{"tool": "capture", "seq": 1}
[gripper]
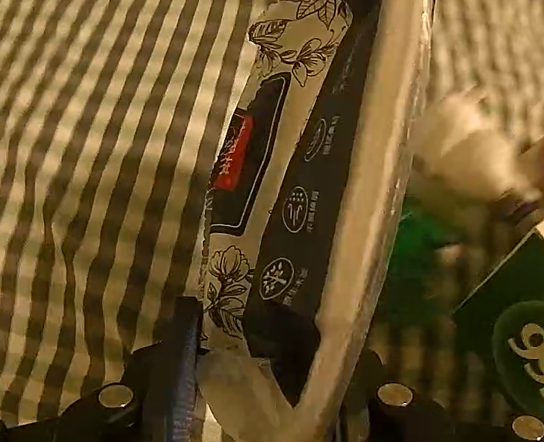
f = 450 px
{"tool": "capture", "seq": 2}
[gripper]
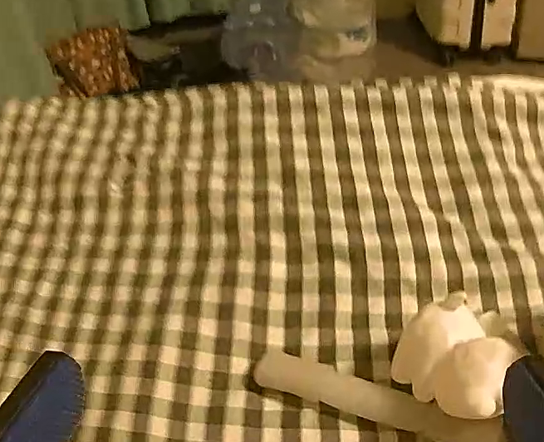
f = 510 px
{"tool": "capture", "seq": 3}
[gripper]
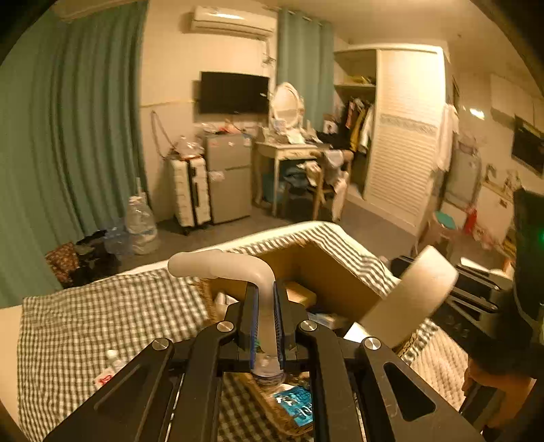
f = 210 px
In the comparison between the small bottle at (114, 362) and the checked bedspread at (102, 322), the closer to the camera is the small bottle.
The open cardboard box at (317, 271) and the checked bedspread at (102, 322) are 0.489 m apart.
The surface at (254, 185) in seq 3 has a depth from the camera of 2.288 m.
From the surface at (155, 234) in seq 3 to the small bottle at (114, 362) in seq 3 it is 1.400 m.
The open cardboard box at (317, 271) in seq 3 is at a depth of 0.400 m.
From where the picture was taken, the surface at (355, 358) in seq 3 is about 0.061 m away.
